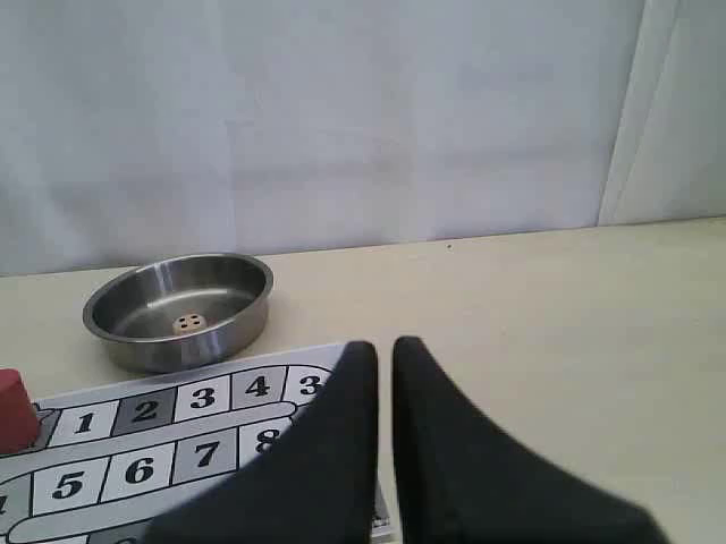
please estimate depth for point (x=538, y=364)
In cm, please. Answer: 48
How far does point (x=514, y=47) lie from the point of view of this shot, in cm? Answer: 62
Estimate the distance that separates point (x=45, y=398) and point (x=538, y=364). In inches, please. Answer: 17
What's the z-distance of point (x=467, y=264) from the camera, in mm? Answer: 660
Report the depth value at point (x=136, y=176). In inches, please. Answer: 26
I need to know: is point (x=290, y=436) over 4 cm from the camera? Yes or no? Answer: Yes.
